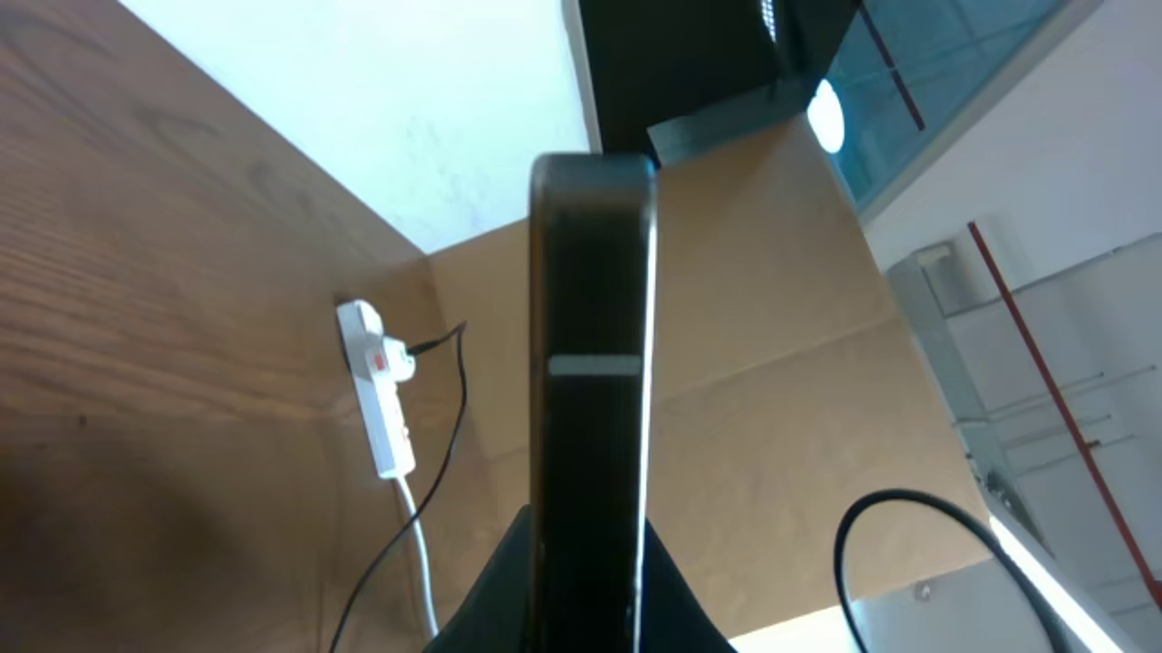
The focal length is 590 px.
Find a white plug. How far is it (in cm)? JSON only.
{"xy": [382, 363], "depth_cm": 64.9}
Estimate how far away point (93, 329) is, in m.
0.346
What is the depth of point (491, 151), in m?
0.875
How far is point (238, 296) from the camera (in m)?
0.502
